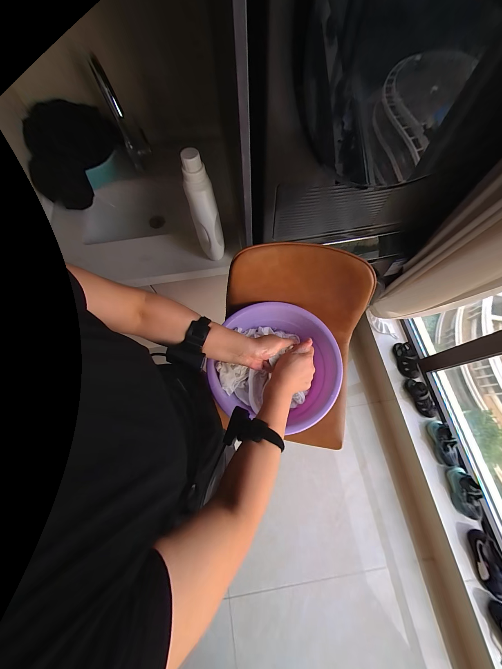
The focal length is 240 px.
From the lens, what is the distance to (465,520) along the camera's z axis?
103.1 centimetres

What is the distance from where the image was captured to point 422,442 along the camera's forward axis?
1.186 meters

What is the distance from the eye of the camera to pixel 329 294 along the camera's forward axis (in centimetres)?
55.7

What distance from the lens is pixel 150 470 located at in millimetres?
246

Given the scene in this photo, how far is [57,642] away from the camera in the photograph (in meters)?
0.134

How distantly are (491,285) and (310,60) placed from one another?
0.727 m

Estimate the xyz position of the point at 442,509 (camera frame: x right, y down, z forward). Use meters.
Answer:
(0.888, 0.812, 1.089)

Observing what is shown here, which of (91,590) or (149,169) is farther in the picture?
(149,169)

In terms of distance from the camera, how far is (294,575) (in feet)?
3.664

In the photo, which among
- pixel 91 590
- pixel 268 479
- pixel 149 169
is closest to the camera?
pixel 91 590

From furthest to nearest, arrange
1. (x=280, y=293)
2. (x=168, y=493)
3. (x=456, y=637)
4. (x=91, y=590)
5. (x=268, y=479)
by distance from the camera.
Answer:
(x=456, y=637), (x=280, y=293), (x=268, y=479), (x=168, y=493), (x=91, y=590)

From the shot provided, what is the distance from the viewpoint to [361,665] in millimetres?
1017

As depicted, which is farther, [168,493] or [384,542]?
[384,542]

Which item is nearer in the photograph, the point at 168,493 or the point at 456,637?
the point at 168,493

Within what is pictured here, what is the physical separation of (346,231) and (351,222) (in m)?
0.042

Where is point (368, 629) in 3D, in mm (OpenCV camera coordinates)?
(521, 1314, 1048)

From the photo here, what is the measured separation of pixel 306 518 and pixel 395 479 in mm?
509

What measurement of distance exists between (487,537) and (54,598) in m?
1.529

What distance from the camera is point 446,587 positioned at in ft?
3.569

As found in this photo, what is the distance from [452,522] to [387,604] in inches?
18.69

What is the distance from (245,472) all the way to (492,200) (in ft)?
2.702

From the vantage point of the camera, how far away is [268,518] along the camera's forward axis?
116.4 cm

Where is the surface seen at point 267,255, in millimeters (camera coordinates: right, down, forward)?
(35, -166, 498)
